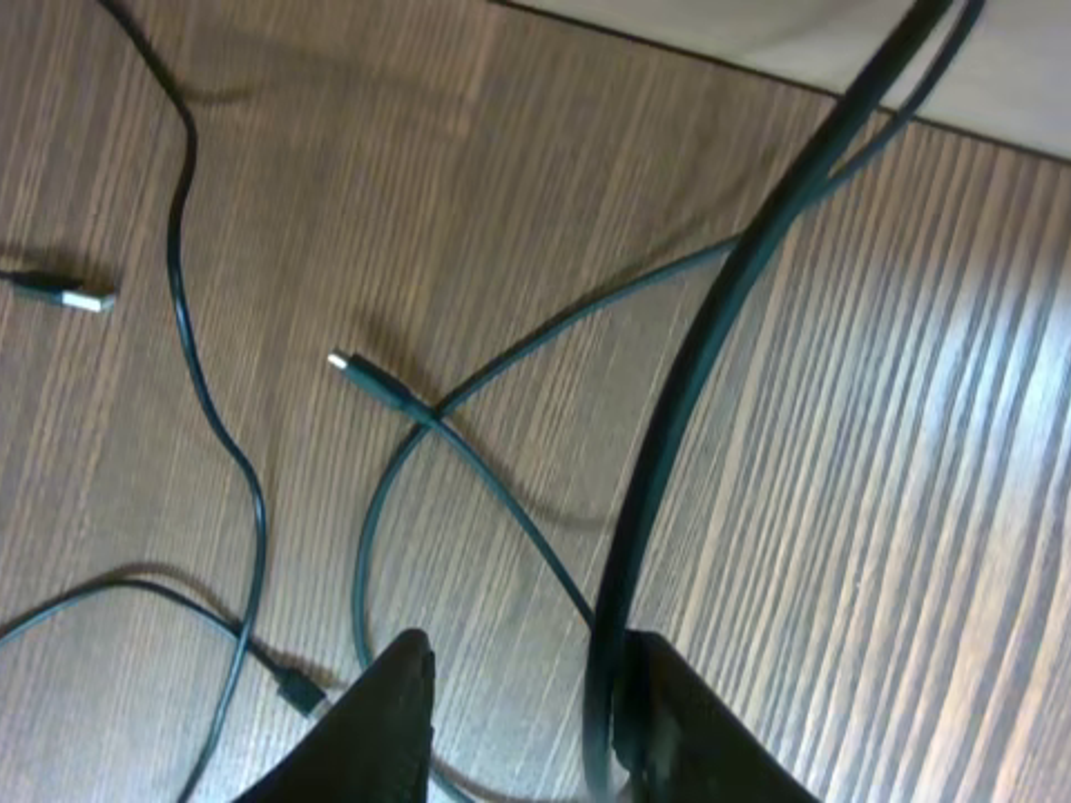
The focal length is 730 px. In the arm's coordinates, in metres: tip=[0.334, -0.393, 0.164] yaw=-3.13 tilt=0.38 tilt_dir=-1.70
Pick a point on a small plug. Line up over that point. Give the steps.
Small plug: at (54, 288)
Spot straight below the gripper: (513, 470)
Offset right in the picture ≈ -0.160 m
Offset up in the picture ≈ 0.065 m
Picture right, in the arm's axes = (cos(yaw), sin(yaw)) = (cos(-3.13), sin(-3.13)) = (-1.000, -0.012)
Picture up, in the arm's axes = (-sin(yaw), cos(yaw)) = (0.012, -1.000)
Move = offset right × picture right + offset up × picture up = -0.160 × (-1.000, -0.012) + 0.065 × (0.012, -1.000) = (0.161, -0.063) m
New position = tip + move = (0.334, -0.393) + (0.161, -0.063) = (0.495, -0.456) m
Distance to move = √(0.161² + (-0.063)²) = 0.173 m
Lined up already (within 0.02 m)? 0.173 ≥ 0.02, so no
